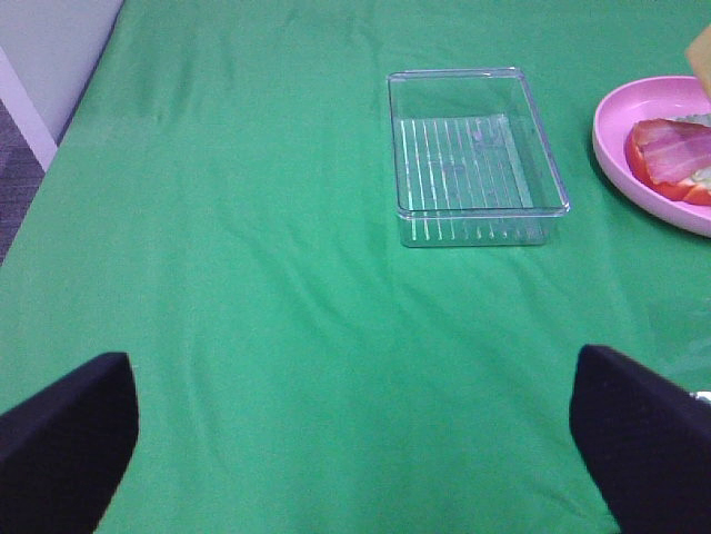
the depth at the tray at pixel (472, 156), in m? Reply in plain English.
0.533 m from the camera.
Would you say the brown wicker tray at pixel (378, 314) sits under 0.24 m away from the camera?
I don't see a brown wicker tray.
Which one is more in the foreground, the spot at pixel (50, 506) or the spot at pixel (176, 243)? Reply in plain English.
Going with the spot at pixel (50, 506).
